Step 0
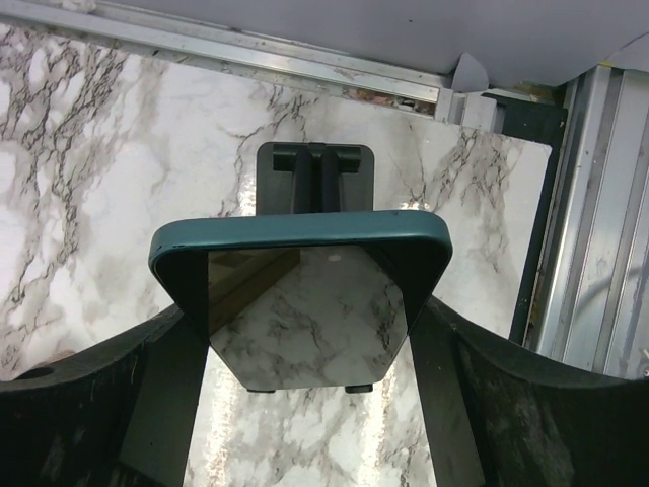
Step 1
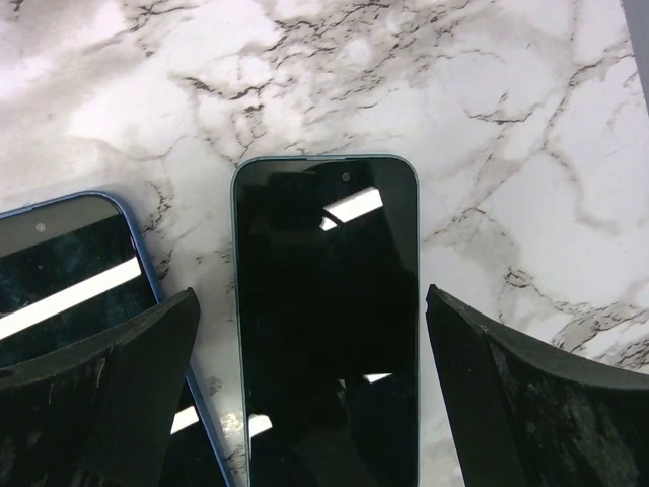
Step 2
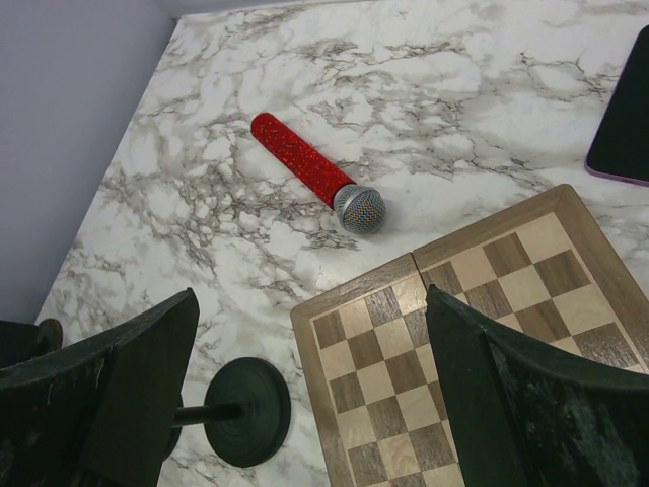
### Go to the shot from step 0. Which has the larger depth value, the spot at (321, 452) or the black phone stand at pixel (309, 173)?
the spot at (321, 452)

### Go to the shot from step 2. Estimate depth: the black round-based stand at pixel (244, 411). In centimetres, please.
41.8 centimetres

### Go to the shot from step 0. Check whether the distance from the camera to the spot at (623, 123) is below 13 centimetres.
no

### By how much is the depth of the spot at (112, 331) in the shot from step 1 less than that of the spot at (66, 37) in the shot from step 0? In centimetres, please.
12.6 centimetres

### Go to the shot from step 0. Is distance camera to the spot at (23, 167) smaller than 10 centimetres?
no

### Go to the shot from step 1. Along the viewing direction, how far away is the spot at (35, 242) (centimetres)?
13.5 centimetres

